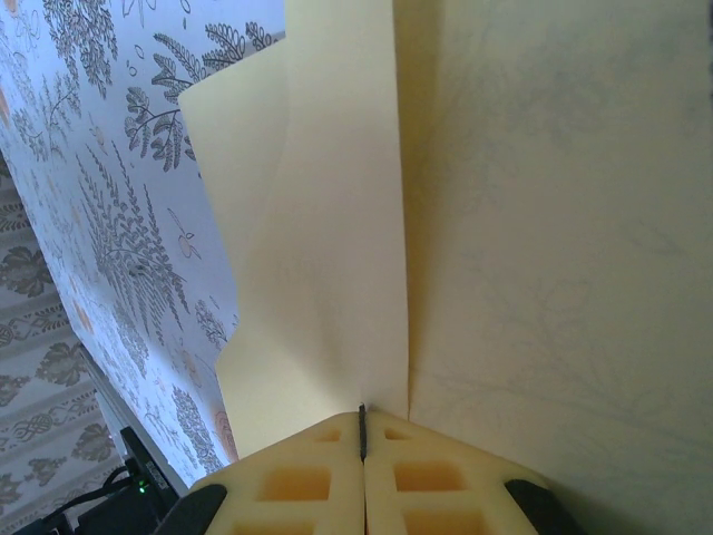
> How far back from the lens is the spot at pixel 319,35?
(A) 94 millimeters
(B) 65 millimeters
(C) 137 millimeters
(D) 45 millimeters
(B) 65 millimeters
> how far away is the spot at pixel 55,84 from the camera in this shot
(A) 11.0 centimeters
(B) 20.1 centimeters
(B) 20.1 centimeters
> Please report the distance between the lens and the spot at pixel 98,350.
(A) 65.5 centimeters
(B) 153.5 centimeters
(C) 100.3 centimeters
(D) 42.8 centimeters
(D) 42.8 centimeters
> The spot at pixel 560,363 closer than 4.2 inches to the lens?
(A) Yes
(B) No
(A) Yes
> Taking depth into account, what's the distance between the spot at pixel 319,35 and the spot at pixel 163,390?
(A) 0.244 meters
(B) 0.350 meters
(A) 0.244 meters
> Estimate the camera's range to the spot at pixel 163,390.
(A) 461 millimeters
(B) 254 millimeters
(B) 254 millimeters
